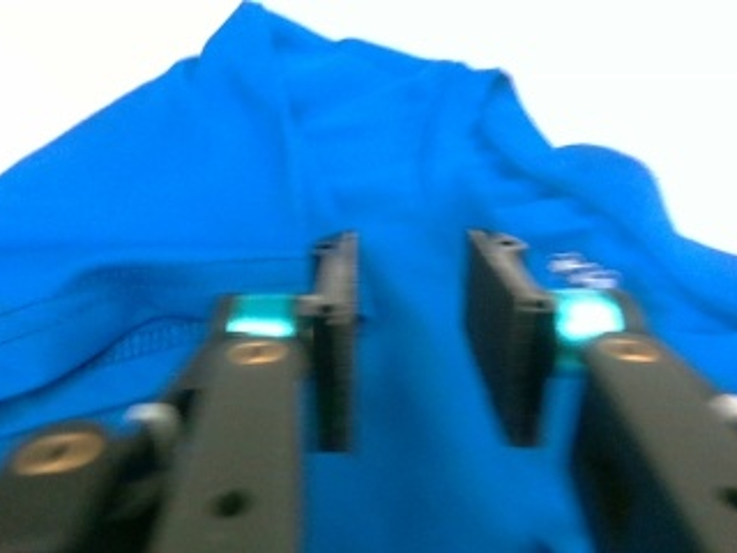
Any idea how far the surface at (436, 213) is from the surface at (399, 482) (mm)? 75 mm
As seen in the photo, which lies farther from the camera: the surface at (452, 180) or the surface at (454, 425)? the surface at (452, 180)
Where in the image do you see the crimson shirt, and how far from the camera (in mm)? not in frame
